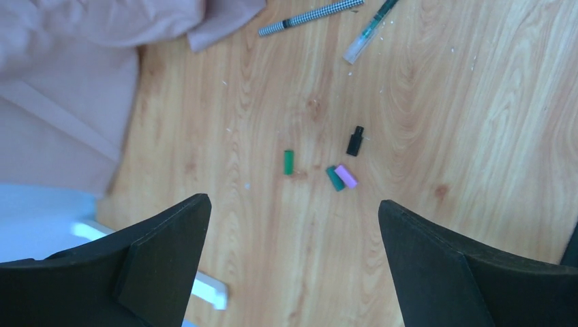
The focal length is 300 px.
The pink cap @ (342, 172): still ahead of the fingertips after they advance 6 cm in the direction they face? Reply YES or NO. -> YES
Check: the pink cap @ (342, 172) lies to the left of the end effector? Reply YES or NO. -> NO
